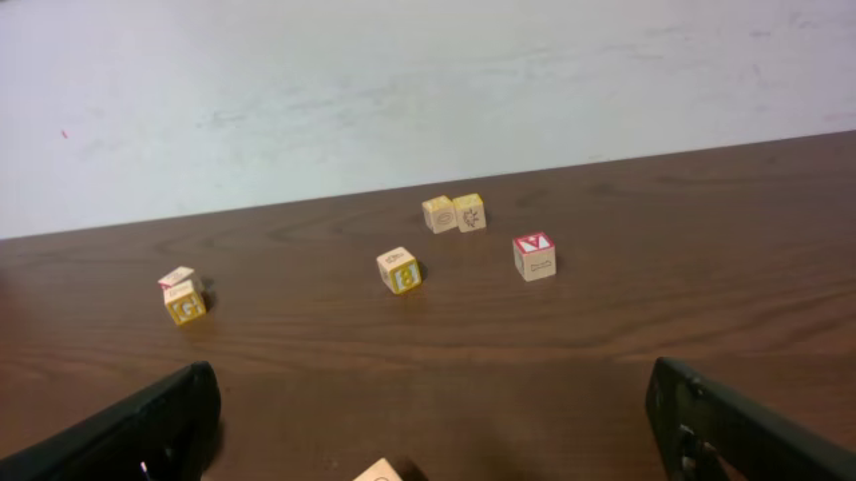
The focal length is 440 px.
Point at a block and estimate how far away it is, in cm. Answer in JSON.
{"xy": [396, 262], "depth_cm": 41.0}
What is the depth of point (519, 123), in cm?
55.0
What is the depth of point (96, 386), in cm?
38.7
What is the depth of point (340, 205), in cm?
62.8
